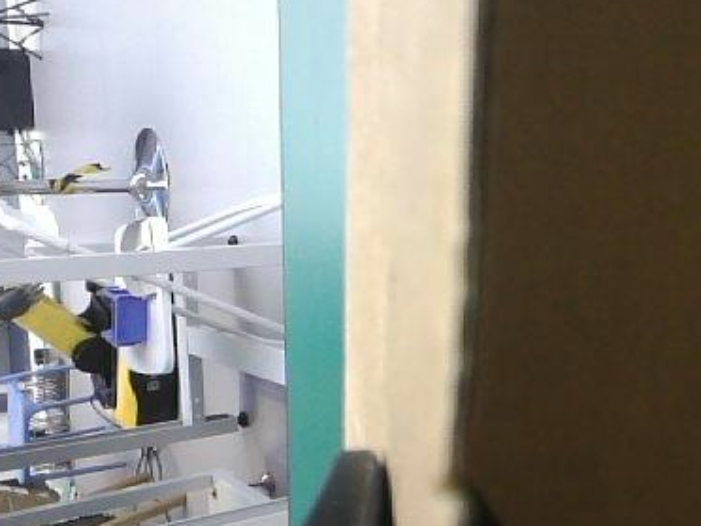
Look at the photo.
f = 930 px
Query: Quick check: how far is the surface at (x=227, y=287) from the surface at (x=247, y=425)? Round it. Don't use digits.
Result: forty-five centimetres
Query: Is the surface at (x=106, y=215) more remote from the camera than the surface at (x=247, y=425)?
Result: yep
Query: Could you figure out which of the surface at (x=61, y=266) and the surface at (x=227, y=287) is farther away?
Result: the surface at (x=227, y=287)
